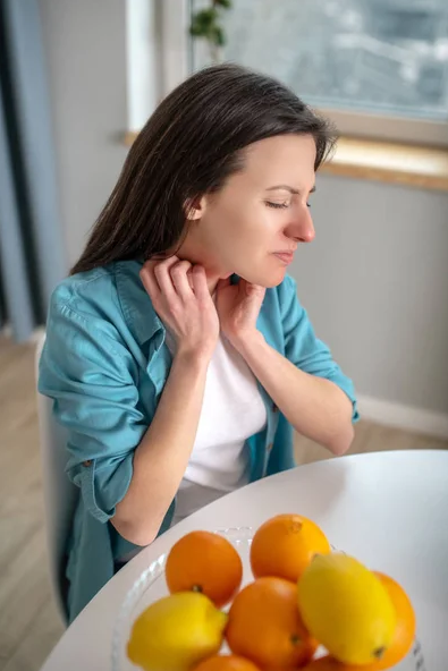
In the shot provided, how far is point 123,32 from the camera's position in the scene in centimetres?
209

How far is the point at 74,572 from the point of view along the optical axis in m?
1.01

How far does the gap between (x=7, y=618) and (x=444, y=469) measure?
44.9 inches

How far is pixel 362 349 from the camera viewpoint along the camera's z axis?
221cm

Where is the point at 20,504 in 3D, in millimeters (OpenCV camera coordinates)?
(-580, 484, 1879)

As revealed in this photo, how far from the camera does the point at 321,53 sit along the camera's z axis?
2.12m

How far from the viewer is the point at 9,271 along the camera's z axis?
7.84 ft

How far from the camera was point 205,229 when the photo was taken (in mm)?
926

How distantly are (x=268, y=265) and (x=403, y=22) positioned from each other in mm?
1432

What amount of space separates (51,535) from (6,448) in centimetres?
115

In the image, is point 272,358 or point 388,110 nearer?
point 272,358

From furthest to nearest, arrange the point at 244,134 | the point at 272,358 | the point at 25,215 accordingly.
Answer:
1. the point at 25,215
2. the point at 272,358
3. the point at 244,134

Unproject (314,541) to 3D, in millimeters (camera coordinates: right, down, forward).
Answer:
(80, 181, 579)

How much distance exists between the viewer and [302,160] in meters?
0.88

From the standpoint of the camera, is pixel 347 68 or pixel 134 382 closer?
pixel 134 382

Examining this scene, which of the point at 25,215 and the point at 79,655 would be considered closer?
the point at 79,655

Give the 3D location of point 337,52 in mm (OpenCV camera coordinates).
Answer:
(363, -905, 2103)

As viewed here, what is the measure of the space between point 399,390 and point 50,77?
160cm

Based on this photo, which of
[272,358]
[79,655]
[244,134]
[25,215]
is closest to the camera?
[79,655]

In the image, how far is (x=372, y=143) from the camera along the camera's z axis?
2.13 meters

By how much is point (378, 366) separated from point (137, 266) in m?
1.42

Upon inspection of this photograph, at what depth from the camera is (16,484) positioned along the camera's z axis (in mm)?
1952

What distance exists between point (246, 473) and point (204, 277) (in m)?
0.37
